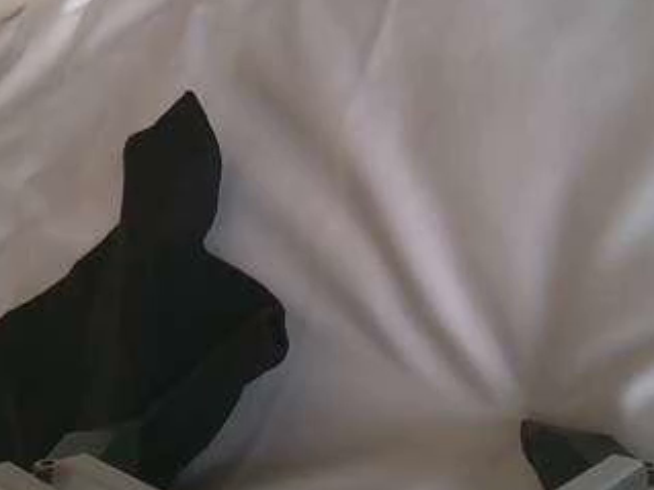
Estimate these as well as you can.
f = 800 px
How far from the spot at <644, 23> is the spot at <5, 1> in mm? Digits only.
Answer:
620
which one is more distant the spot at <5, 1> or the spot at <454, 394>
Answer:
spot at <5, 1>
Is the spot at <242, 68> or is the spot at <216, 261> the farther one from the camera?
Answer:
spot at <242, 68>
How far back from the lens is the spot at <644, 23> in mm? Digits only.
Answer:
231
